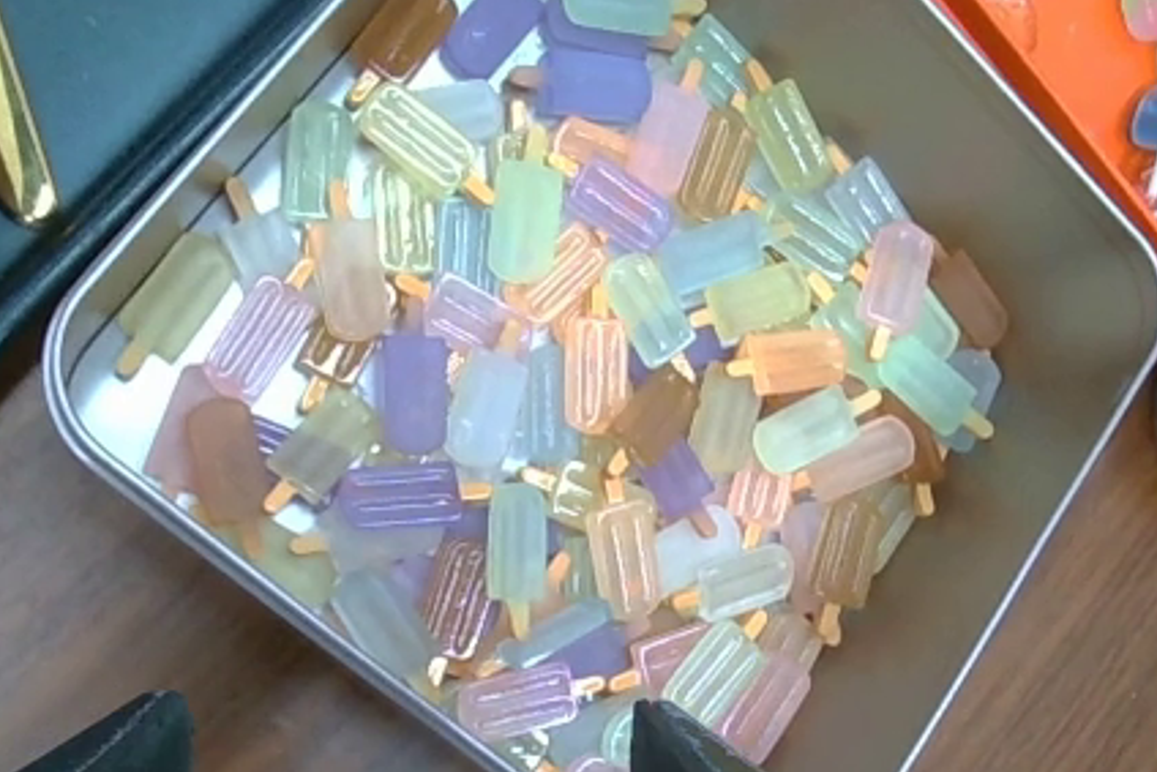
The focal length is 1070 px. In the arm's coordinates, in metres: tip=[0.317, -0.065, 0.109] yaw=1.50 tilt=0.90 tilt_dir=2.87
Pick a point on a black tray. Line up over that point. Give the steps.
Black tray: at (121, 45)
Spot straight below the gripper: (321, 667)
Error right in the image ~ -0.045 m
Error up in the image ~ 0.136 m
Image right, in the arm's axes = (cos(yaw), sin(yaw)) = (cos(1.50), sin(1.50)) = (0.071, 0.997)
Image up, in the arm's axes = (-sin(yaw), cos(yaw)) = (-0.997, 0.071)
Move = error right * image right + error up * image up = -0.045 * (0.071, 0.997) + 0.136 * (-0.997, 0.071) = (-0.139, -0.035) m
Goal = tip + move = (0.317, -0.065) + (-0.139, -0.035) = (0.178, -0.100) m
Distance to move = sqrt((-0.139)**2 + (-0.035)**2) = 0.143 m
Lined up before the move (within 0.02 m)? 0.143 >= 0.02, so no
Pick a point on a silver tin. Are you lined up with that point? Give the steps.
Silver tin: at (1065, 402)
Spot straight below the gripper: (321, 667)
Error right in the image ~ 0.176 m
Error up in the image ~ 0.063 m
Image right, in the arm's axes = (cos(yaw), sin(yaw)) = (cos(1.50), sin(1.50)) = (0.071, 0.997)
Image up, in the arm's axes = (-sin(yaw), cos(yaw)) = (-0.997, 0.071)
Move = error right * image right + error up * image up = 0.176 * (0.071, 0.997) + 0.063 * (-0.997, 0.071) = (-0.050, 0.180) m
Goal = tip + move = (0.317, -0.065) + (-0.050, 0.180) = (0.267, 0.115) m
Distance to move = sqrt((-0.050)**2 + 0.180**2) = 0.187 m
Lined up (within 0.02 m)? 0.187 >= 0.02, so no
